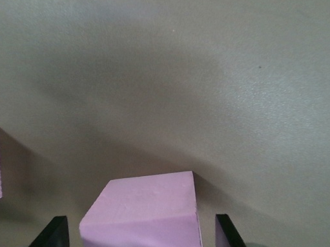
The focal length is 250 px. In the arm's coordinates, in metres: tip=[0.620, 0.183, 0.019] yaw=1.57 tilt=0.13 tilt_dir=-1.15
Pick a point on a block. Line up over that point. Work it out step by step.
Block: pixel (145, 226)
Where the gripper would land: (142, 218)
Offset right in the image ≈ 0.009 m
Offset up in the image ≈ 0.019 m, after correcting for the viewing angle (in raw pixels, the point is below the landing spot)
Image right, in the arm's axes = (cos(yaw), sin(yaw)) = (cos(1.57), sin(1.57)) = (0.001, 1.000)
Image up, in the arm's axes = (-sin(yaw), cos(yaw)) = (-1.000, 0.001)
Move = offset right * image right + offset up * image up = 0.009 * (0.001, 1.000) + 0.019 * (-1.000, 0.001) = (-0.019, 0.009) m
New position = tip + move = (0.620, 0.183) + (-0.019, 0.009) = (0.601, 0.192) m
Distance to move = sqrt((-0.019)^2 + 0.009^2) = 0.021 m
Lined up before the move (within 0.02 m)? 0.021 >= 0.02, so no
